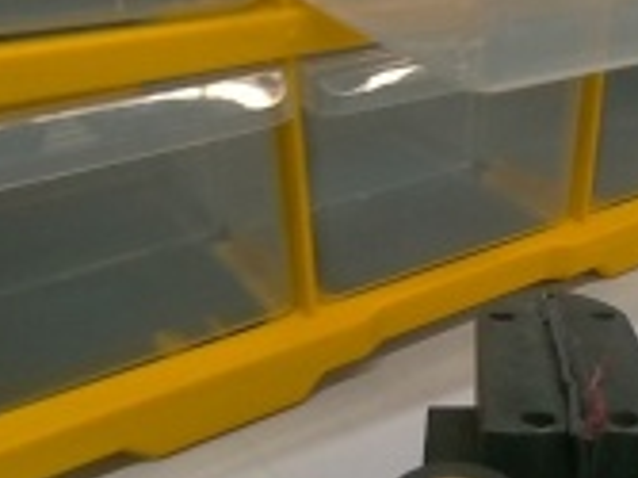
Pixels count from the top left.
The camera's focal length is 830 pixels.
In this image, which is closer: the organizer at (40, 250) or point (280, 326)? The organizer at (40, 250)
Who is nearer to the camera, point (315, 108) or point (475, 258)? Point (315, 108)
How much distance lies between point (399, 342) and point (418, 108), point to point, in centimetres? Around 8.5 centimeters
Work out how far the organizer at (40, 250) is from point (280, 326). In centimetres, please. Around 7.6 centimeters
From this vantage point, how far off is point (399, 342), in centimetres? Around 29.9 centimeters
is point (586, 235) nearer to camera compared to point (338, 365)
Return a boolean. False
Estimate depth: point (418, 108). In centimetres, please. Around 26.5 centimeters
